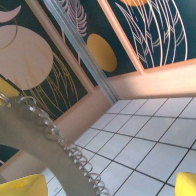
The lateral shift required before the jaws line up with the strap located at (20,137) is 3.0 inches to the left.
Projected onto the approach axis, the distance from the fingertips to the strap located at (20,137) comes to 2.9 inches.
